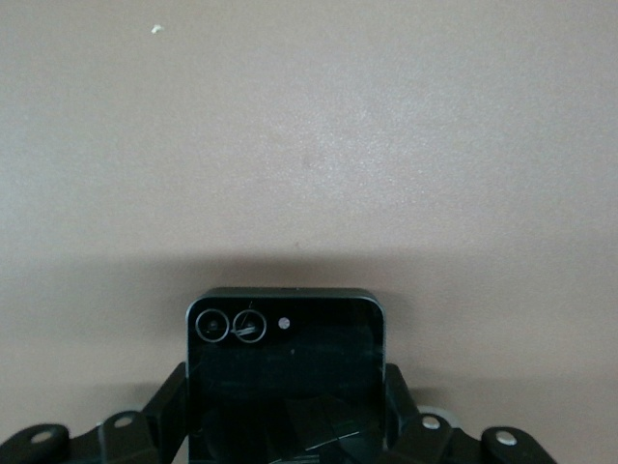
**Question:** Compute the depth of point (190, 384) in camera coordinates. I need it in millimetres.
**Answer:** Around 131 mm.

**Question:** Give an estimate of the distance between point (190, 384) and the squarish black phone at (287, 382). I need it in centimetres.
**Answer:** Around 3.4 cm.

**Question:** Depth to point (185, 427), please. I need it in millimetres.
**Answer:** Around 138 mm.

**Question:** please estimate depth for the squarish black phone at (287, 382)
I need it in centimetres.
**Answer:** Around 13.1 cm.

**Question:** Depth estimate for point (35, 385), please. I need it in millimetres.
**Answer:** Around 149 mm.

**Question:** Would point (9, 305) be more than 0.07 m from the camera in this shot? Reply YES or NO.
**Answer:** YES.

